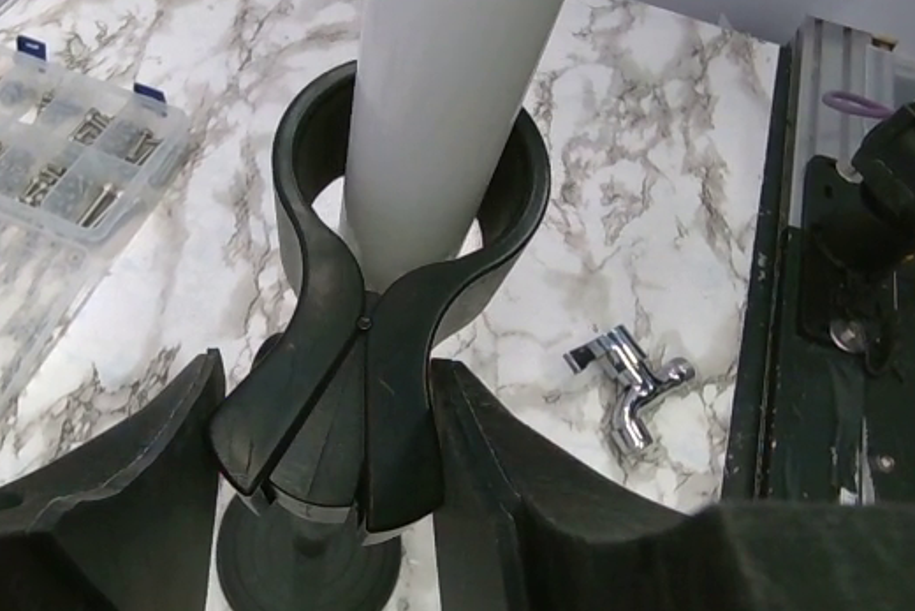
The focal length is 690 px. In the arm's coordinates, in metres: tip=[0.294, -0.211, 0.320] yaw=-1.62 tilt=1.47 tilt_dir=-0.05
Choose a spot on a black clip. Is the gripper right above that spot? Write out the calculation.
Black clip: at (365, 372)
Where the gripper would land: (339, 378)
Error right in the image: about 0.004 m
Error up in the image: about -0.009 m
Image right, in the arm's axes = (cos(yaw), sin(yaw)) = (cos(-1.62), sin(-1.62)) = (-0.049, -0.999)
Image up, in the arm's axes = (-sin(yaw), cos(yaw)) = (0.999, -0.049)
Move = error right * image right + error up * image up = 0.004 * (-0.049, -0.999) + (-0.009) * (0.999, -0.049) = (-0.009, -0.004) m
Target = tip + move = (0.294, -0.211) + (-0.009, -0.004) = (0.285, -0.215) m
Length of the move = sqrt((-0.009)^2 + (-0.004)^2) = 0.010 m
Lined up (within 0.02 m)? 0.010 < 0.02, so yes
